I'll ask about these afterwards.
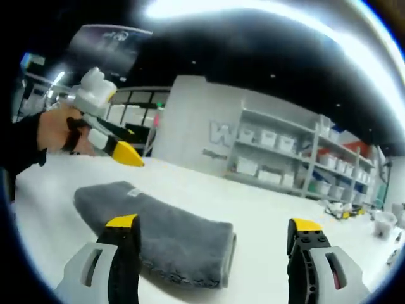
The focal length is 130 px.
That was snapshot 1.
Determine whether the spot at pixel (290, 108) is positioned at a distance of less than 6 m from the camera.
Yes
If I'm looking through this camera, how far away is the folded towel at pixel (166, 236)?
Approx. 0.2 m
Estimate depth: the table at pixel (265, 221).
Approx. 0.4 m
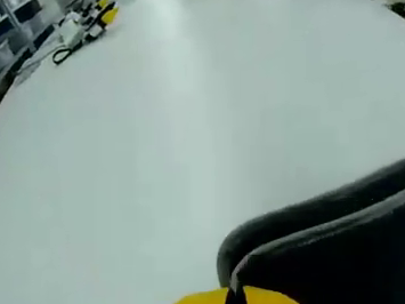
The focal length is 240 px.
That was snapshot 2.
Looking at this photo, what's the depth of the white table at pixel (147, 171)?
Approx. 0.2 m
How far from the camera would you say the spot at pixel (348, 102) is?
Approx. 0.2 m
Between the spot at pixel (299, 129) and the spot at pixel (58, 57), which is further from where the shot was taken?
The spot at pixel (58, 57)
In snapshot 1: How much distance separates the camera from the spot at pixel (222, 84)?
Approx. 2.7 m
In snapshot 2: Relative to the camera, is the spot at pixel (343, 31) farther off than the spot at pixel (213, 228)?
Yes
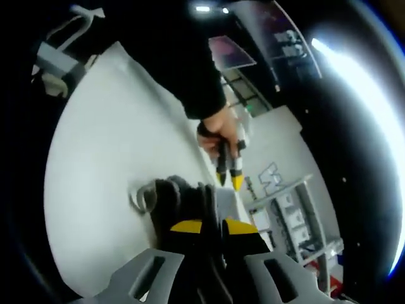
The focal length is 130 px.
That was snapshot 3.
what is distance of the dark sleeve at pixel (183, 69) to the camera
Approx. 0.2 m
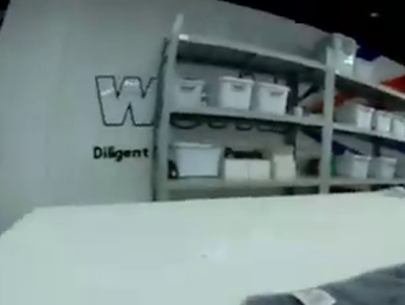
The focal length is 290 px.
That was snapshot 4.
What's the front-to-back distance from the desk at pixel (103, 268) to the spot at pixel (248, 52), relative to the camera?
Approx. 1.9 m
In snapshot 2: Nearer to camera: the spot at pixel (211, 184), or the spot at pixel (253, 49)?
The spot at pixel (211, 184)
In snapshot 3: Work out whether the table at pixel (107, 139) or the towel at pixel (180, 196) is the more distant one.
The towel
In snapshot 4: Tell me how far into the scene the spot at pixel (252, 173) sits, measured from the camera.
Approx. 2.6 m
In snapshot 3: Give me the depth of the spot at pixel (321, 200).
Approx. 2.1 m
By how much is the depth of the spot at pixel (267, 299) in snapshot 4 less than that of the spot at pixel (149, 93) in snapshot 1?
3.2 m
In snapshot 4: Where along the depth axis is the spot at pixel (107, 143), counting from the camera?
Approx. 2.6 m
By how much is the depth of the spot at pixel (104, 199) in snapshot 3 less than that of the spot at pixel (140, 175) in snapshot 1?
0.5 m
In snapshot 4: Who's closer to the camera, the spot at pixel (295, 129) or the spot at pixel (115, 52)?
The spot at pixel (115, 52)
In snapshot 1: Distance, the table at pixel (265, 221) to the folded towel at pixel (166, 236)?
Approx. 0.3 m
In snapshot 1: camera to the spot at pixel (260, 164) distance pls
Approx. 2.6 m
